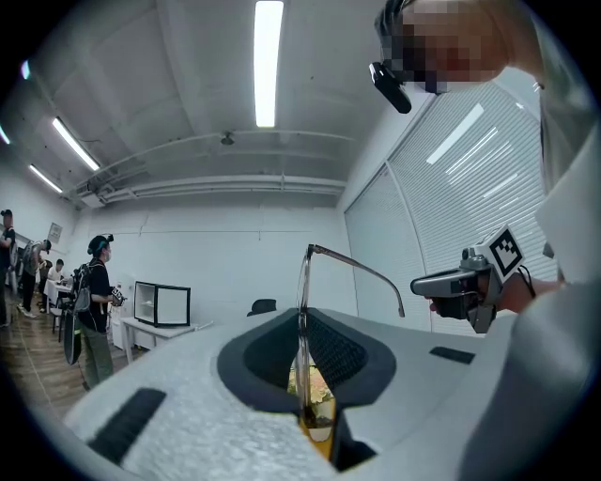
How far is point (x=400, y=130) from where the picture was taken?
I'd estimate 95.9 centimeters.
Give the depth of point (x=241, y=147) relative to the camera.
It's roughly 203.7 centimeters from the lens.
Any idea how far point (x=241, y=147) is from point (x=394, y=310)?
Roughly 303.6 centimeters.
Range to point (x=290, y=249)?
It's 218.4 centimeters away.
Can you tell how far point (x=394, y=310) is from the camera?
I'd estimate 110.2 centimeters.
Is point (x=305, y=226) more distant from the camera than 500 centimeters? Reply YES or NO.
NO.
